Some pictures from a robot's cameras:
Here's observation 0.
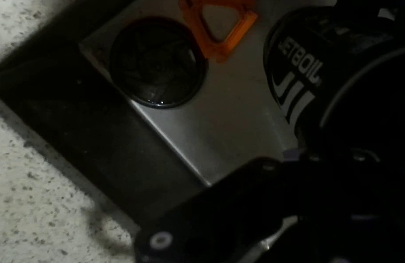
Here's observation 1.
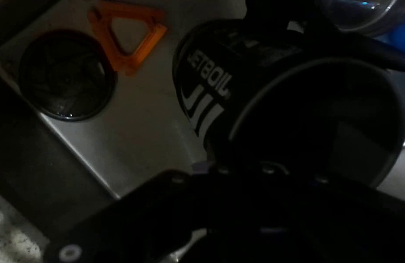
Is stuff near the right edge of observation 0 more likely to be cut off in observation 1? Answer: no
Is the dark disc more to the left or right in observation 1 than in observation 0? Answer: left
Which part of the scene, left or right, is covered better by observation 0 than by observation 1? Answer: left
